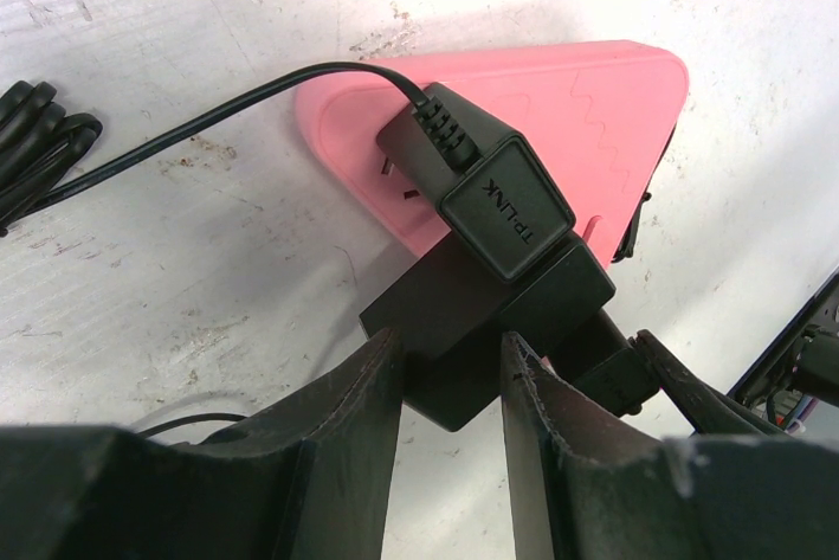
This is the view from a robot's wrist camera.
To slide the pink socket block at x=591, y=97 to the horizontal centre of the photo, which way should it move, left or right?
left
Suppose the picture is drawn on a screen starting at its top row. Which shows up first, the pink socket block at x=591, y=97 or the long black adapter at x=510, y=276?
the pink socket block
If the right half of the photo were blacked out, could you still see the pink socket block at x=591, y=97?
no
